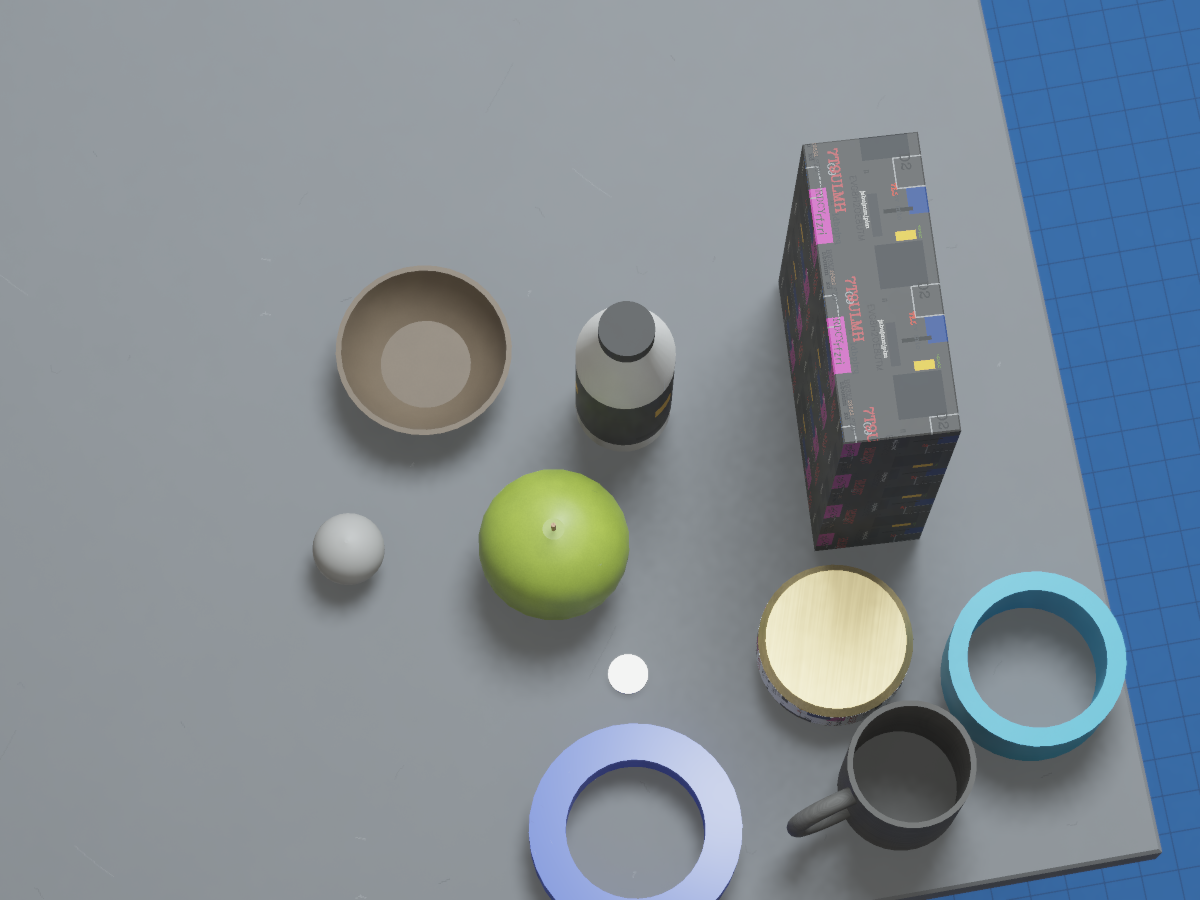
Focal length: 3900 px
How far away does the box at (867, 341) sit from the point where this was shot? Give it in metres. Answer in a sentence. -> It's about 1.95 meters away.
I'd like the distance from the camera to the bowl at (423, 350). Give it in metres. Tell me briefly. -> Estimated at 2.20 meters.
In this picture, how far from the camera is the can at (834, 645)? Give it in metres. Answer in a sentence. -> The depth is 2.13 meters.
